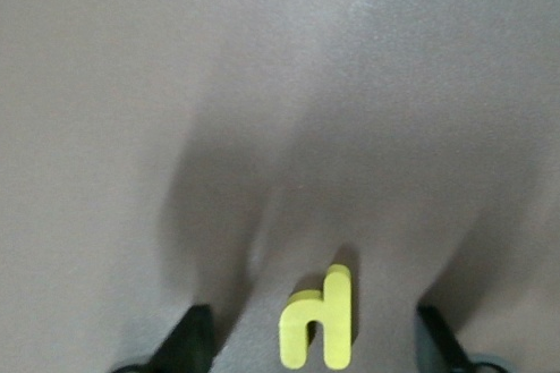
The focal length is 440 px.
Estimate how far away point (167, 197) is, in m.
0.143
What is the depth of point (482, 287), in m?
0.145
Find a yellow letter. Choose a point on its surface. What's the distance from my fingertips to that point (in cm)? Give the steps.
Where the fingertips would meet: at (314, 318), depth ≈ 16.4 cm
Yellow letter: at (330, 306), depth ≈ 13.9 cm
Ahead = object depth - fingertip depth = 13.9 - 16.4 = -2.5 cm
Right of the fingertips ≈ 0.7 cm
Down from the fingertips ≈ -1.3 cm
Distance = √(ahead² + right² + down²) = √((-2.5)² + 0.7² + (-1.3)²) = 2.9 cm
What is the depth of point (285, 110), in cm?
13.8
